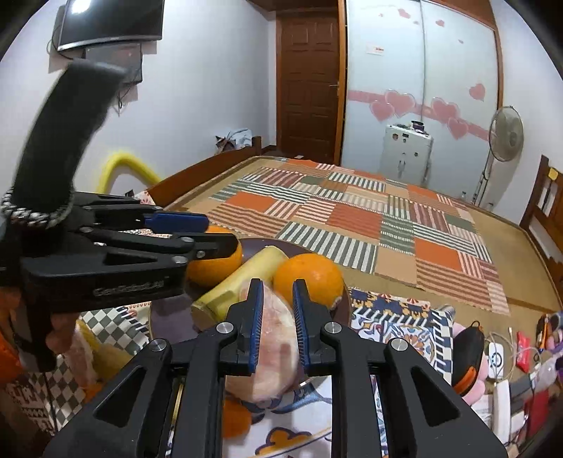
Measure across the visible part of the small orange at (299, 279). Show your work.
Real size ~ 6.2 cm
Opposite edges: (273, 278), (343, 282)
Size in pixels = sqrt((343 - 273)**2 + (282 - 278)**2) = 70 px
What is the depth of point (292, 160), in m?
1.245
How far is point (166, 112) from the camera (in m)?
1.220
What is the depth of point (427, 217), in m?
0.730
